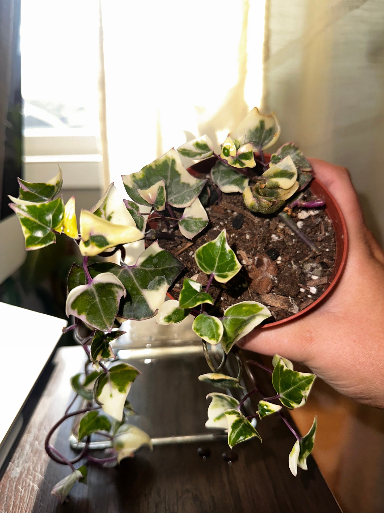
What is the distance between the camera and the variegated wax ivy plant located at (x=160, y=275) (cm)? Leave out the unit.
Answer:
18.7
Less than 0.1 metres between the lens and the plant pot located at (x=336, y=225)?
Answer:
No
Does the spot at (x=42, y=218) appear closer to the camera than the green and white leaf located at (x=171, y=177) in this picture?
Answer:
Yes
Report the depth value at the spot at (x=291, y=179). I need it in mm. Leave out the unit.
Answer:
195
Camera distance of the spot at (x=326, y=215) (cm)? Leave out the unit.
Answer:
23.4
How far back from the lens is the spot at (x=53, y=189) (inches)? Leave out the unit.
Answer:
6.9
